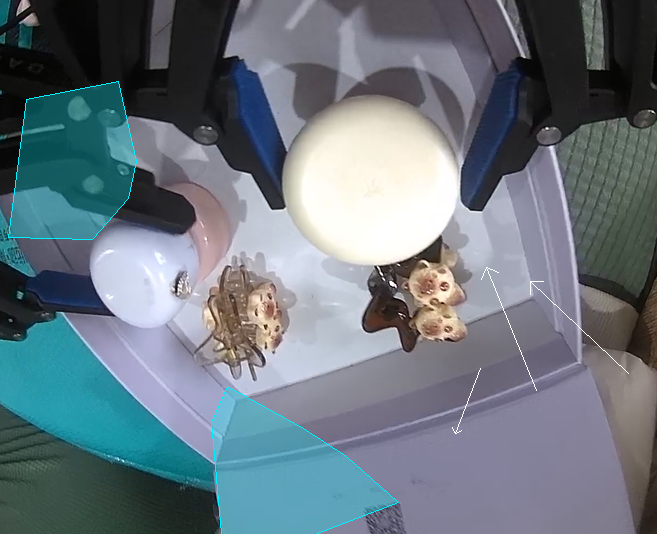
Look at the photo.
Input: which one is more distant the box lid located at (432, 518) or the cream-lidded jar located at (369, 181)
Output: The box lid.
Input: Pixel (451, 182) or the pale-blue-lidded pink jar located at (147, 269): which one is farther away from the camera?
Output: The pale-blue-lidded pink jar located at (147, 269) is deeper.
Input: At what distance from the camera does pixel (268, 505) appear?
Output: 15.7 cm from the camera.
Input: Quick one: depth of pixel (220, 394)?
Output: I'd estimate 22.1 cm.
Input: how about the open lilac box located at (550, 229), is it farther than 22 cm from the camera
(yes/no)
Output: No
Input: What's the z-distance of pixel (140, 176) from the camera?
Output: 10.3 cm, roughly.
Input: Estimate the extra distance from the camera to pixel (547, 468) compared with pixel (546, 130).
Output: 3.8 cm.
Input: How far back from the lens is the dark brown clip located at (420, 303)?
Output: It's about 13.4 cm away.
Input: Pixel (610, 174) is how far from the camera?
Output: Pixel (610, 174) sits about 13.2 cm away.
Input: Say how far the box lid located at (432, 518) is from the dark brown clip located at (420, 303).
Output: Close to 9.7 cm.
